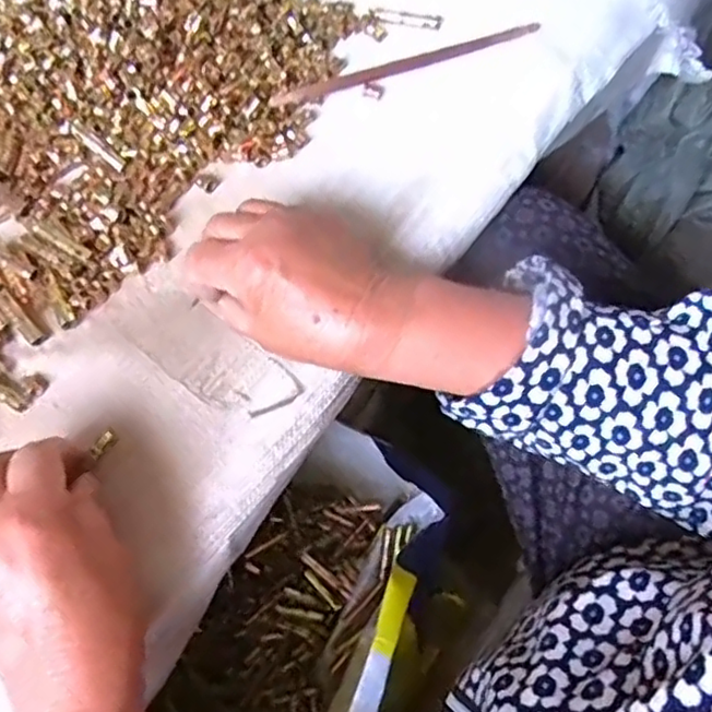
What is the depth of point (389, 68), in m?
0.446
